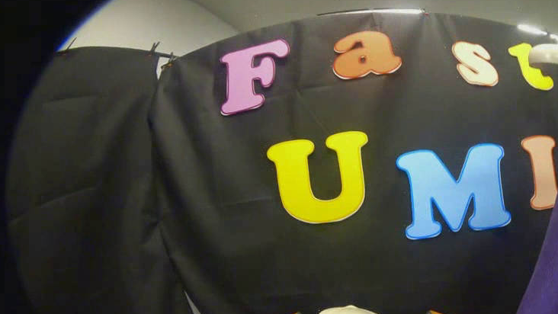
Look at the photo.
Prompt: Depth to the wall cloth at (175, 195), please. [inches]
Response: 32.4 in

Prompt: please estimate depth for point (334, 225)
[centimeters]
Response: 71.2 cm

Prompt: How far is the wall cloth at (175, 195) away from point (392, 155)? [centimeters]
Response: 72.8 cm

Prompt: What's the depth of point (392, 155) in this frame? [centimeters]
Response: 69.3 cm

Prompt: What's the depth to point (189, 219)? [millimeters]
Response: 808 mm

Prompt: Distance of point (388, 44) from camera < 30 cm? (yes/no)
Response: No

